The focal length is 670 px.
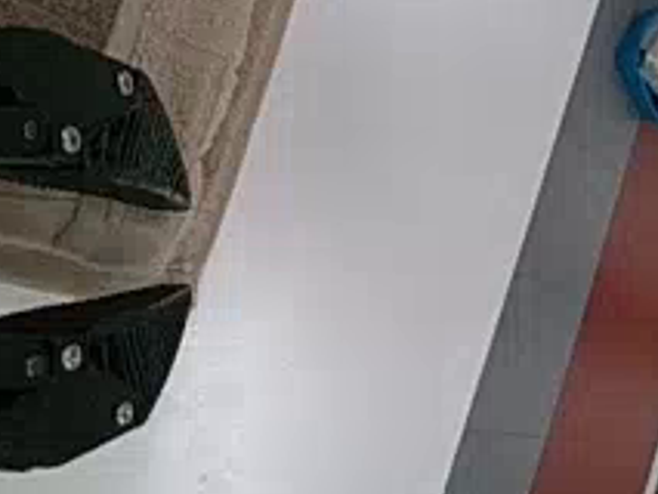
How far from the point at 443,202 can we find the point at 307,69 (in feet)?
0.340

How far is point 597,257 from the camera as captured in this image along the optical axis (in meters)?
1.937

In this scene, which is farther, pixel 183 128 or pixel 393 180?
pixel 393 180

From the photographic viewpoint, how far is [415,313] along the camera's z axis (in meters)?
0.345

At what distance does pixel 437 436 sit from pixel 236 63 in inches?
9.05

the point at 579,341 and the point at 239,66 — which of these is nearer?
the point at 239,66

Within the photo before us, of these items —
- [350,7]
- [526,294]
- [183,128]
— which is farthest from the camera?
[526,294]

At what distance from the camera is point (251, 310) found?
0.287 m

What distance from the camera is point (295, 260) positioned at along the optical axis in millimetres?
295

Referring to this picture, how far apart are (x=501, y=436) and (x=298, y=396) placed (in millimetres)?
1627

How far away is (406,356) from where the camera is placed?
0.347 meters

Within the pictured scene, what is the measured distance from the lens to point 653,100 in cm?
186.9

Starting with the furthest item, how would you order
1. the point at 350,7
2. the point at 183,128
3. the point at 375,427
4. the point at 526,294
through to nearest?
the point at 526,294 > the point at 375,427 > the point at 350,7 > the point at 183,128

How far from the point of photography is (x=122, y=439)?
264 millimetres

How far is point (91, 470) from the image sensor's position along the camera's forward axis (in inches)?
10.21

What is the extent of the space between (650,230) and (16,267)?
2218 mm

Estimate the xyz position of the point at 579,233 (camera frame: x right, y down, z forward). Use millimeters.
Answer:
(717, -40, 1849)

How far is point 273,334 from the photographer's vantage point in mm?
296

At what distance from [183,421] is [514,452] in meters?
1.747

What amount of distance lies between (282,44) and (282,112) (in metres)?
0.027

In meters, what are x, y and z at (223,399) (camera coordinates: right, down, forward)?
(-0.043, 0.064, 0.287)

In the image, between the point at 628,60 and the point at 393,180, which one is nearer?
the point at 393,180

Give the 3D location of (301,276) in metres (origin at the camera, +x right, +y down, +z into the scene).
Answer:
(-0.011, 0.013, 0.299)
